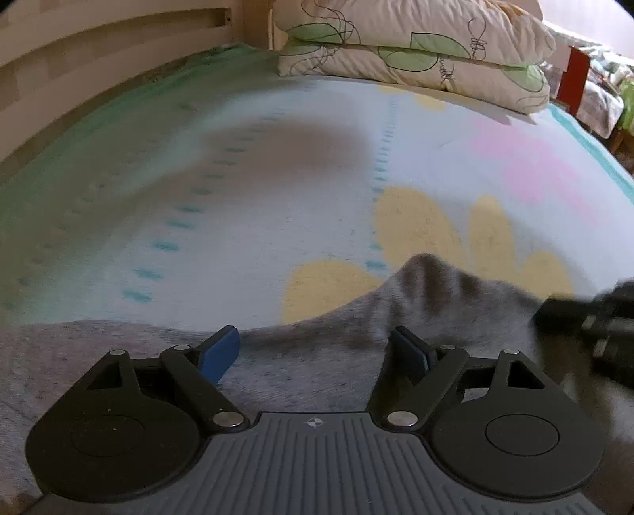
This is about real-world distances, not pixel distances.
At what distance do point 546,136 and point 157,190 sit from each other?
677mm

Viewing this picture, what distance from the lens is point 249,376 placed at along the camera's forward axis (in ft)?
0.420

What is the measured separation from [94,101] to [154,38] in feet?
0.714

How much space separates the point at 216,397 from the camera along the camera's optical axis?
6.9 centimetres

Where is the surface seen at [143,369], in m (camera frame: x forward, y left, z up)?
(0.082, 0.056, -0.034)

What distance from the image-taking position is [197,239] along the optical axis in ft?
0.645

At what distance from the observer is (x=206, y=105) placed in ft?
1.339

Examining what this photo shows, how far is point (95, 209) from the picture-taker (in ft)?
0.738

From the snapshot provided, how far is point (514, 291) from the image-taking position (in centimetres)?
15.3

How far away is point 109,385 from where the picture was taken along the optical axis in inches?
2.83

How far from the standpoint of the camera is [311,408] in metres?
0.117

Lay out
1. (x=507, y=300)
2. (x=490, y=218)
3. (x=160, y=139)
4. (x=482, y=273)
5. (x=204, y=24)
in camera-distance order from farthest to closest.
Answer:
(x=204, y=24), (x=160, y=139), (x=490, y=218), (x=482, y=273), (x=507, y=300)

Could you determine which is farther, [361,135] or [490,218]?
[361,135]

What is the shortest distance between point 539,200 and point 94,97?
706 millimetres

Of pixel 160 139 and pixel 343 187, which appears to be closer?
pixel 343 187

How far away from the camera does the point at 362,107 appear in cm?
39.3

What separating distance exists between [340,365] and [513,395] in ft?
0.268

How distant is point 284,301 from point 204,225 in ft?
0.301

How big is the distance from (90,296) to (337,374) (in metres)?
0.168

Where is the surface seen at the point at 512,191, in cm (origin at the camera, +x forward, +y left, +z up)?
(25.6, -21.0, 7.8)

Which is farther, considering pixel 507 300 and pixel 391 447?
pixel 507 300

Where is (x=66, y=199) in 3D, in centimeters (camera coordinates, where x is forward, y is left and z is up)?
(24.1, 27.9, 7.5)

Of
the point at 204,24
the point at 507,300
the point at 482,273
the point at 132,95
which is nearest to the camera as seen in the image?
the point at 507,300
